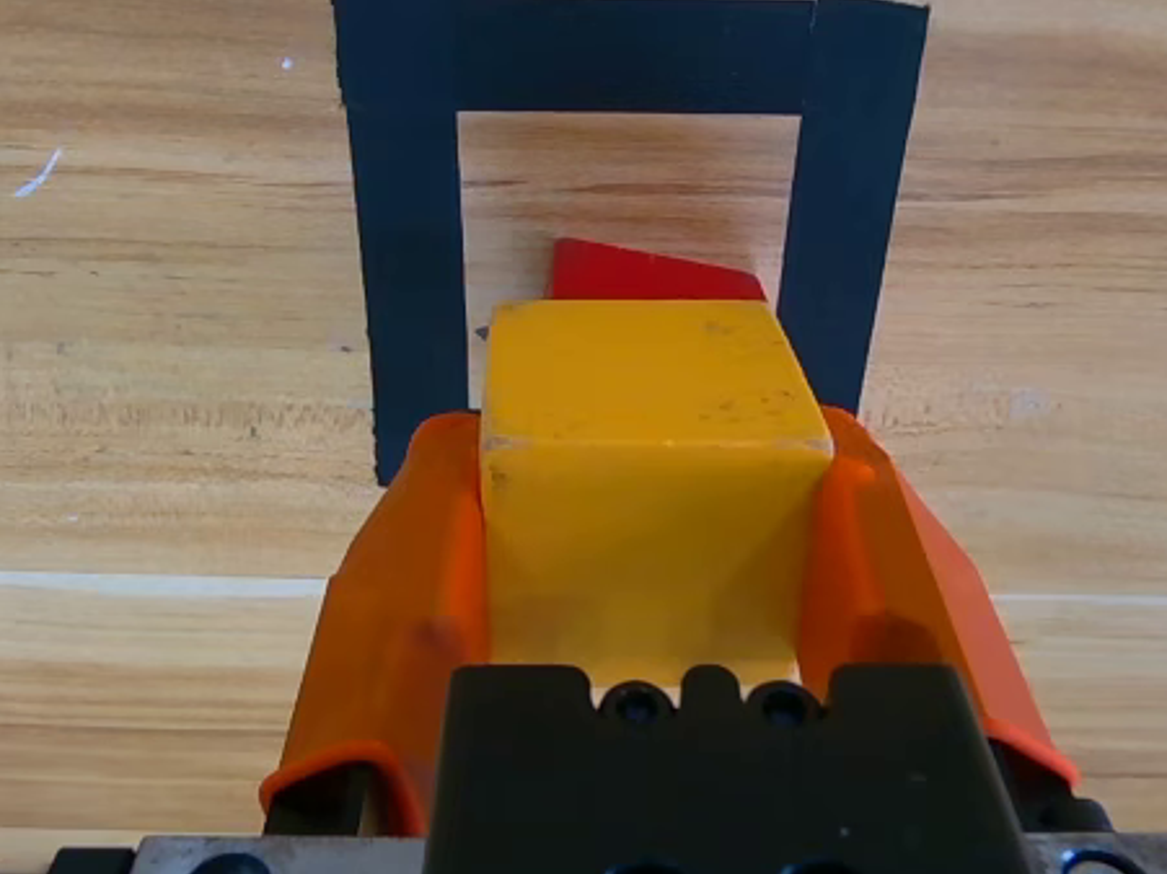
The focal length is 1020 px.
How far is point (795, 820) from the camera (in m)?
0.07
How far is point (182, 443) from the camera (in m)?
0.22
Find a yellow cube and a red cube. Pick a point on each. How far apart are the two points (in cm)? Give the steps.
Yellow cube: at (653, 484), depth ≈ 12.3 cm
Red cube: at (661, 277), depth ≈ 19.6 cm
Gap across the image ≈ 3.3 cm
Depth gap = 19.6 - 12.3 = 7.3 cm
Total distance = sqrt(gap across the image^2 + depth gap^2) = sqrt(3.3^2 + 7.3^2) = 8.0 cm
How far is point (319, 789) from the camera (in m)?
0.09
